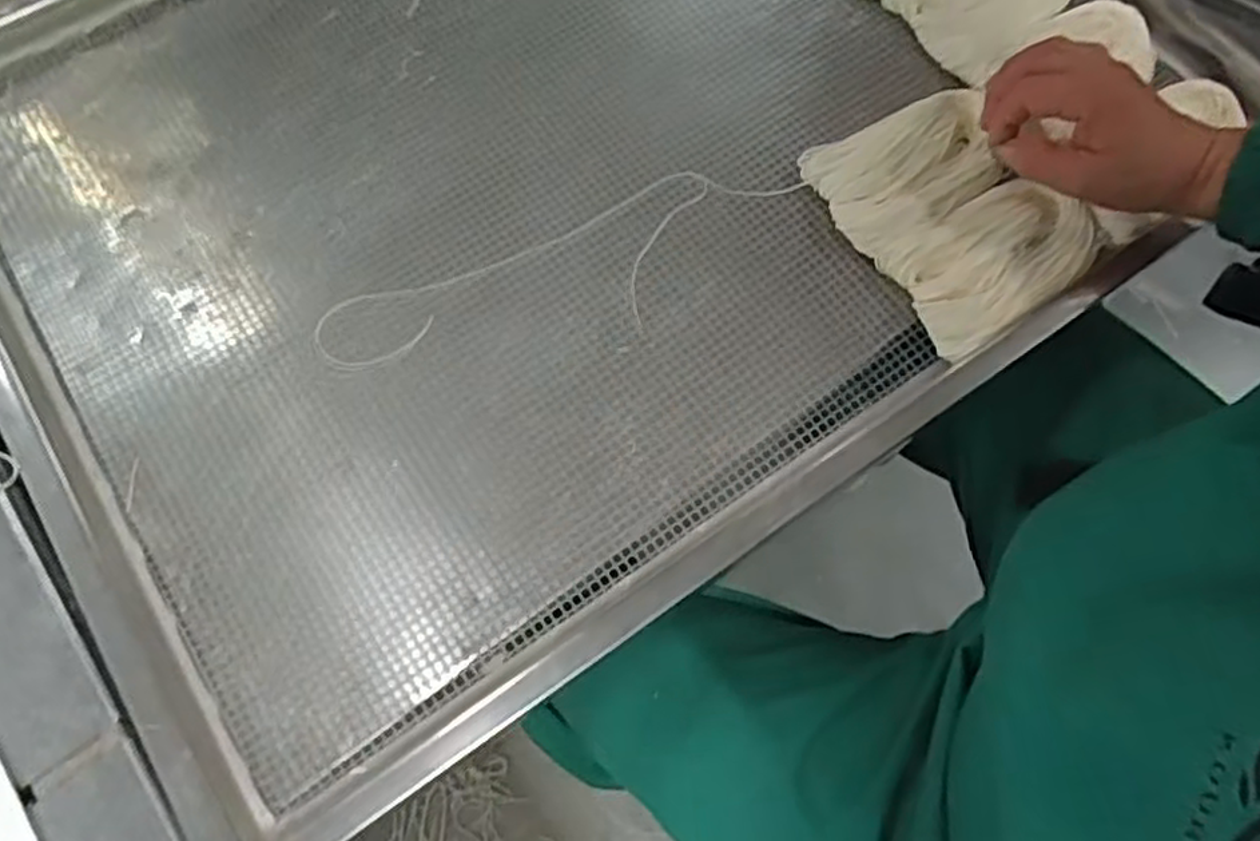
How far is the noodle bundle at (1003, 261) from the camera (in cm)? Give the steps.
Edges: (921, 322), (1086, 207)
Actual size ≈ 13.0 cm
Size in the image = √((1086 − 921)² + (322 − 207)²) = 201 px
Focal length ≈ 890 px
Distance = focal length × actual size ÷ size in the image = 890 × 13.0 ÷ 201 = 57.6 cm
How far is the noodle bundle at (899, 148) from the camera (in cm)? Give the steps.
Edges: (802, 181), (984, 135)
Actual size ≈ 12.7 cm
Size in the image = √((984 − 802)² + (181 − 135)²) = 188 px
Distance = focal length × actual size ÷ size in the image = 890 × 12.7 ÷ 188 = 60.1 cm
